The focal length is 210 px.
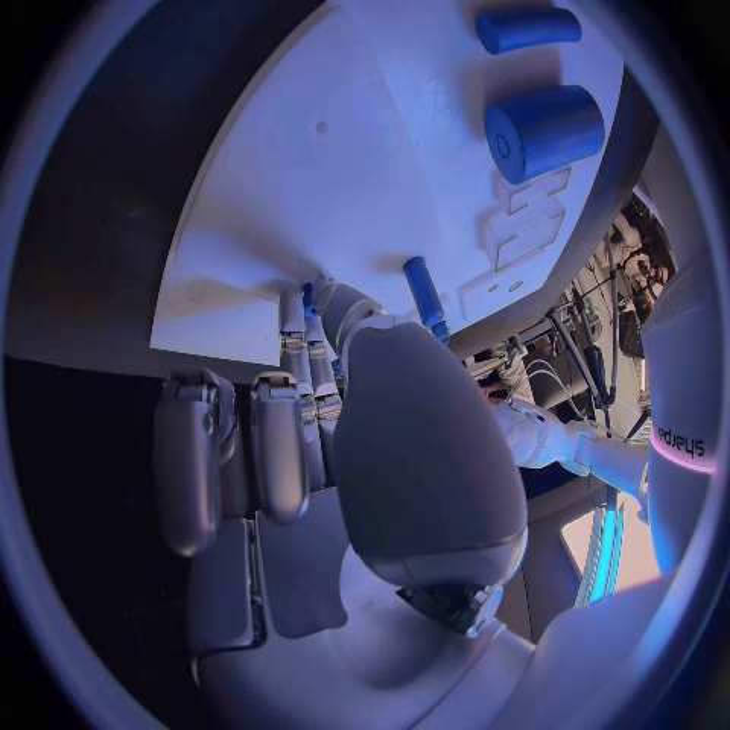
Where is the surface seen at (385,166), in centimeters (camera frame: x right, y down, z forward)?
(1.3, -7.7, 8.2)

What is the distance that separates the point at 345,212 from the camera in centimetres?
10.1

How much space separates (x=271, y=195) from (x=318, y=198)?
0.077ft

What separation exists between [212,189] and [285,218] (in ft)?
0.128

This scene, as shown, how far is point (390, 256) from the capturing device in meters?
0.141

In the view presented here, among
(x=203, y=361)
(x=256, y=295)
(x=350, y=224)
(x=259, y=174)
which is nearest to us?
(x=259, y=174)

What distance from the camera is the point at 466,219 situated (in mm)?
122

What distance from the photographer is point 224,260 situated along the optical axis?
0.326 ft

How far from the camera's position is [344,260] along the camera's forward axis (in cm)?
13.4

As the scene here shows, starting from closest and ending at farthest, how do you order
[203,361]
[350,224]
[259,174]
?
[259,174]
[350,224]
[203,361]

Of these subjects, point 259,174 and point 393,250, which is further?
point 393,250

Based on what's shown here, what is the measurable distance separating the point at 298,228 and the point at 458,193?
9.8cm

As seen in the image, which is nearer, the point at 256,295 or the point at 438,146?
the point at 438,146

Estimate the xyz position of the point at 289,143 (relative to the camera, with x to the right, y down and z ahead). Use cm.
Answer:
(-2.8, -7.2, 6.2)

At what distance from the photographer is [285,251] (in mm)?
111

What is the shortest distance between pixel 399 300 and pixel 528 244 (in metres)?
0.130

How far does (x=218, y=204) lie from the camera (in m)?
0.071

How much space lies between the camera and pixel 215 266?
0.100m

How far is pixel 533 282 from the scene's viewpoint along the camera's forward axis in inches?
9.43

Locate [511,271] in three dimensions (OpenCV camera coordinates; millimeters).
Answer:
(173, -85, 187)

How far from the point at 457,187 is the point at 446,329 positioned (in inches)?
6.88

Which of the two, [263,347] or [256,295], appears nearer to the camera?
[256,295]

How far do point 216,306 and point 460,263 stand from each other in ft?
0.685
